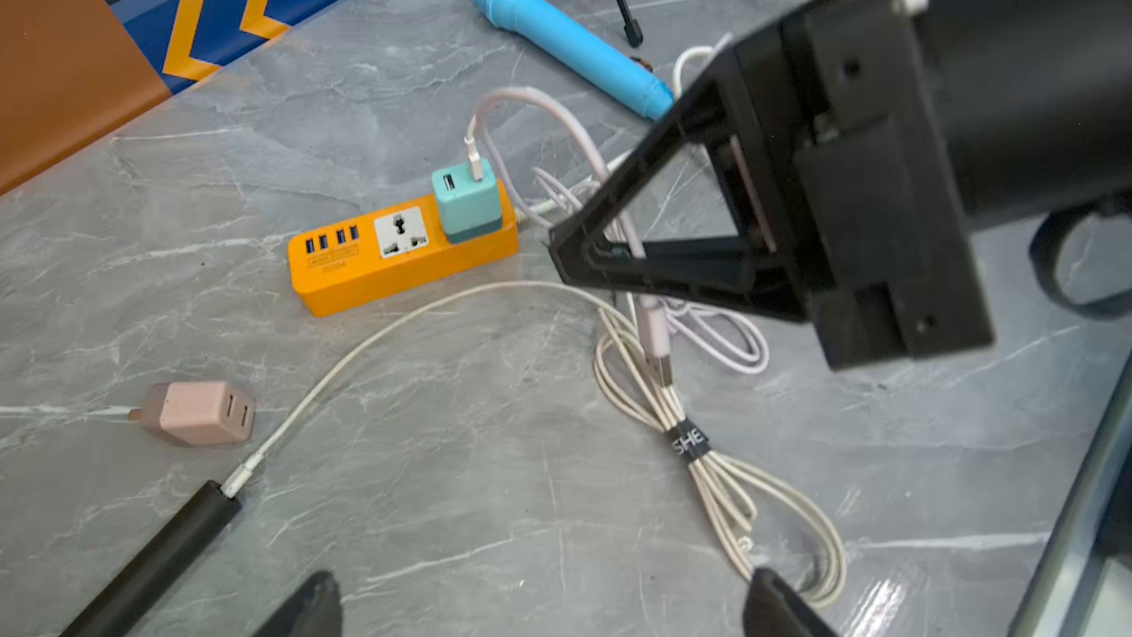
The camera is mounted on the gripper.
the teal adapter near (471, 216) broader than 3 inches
no
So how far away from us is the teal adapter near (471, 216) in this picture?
roughly 13.6 inches
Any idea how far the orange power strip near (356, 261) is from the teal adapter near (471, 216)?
roughly 3.4 inches
